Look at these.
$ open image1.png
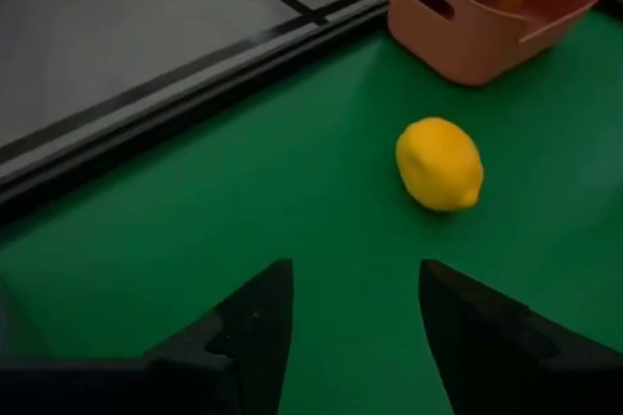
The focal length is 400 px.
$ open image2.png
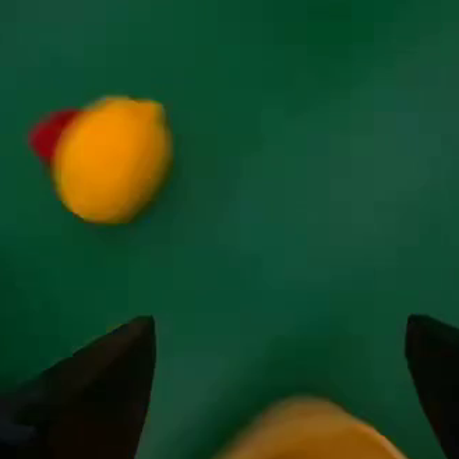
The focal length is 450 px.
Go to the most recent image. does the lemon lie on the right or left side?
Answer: left
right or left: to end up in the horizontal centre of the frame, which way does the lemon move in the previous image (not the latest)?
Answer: left
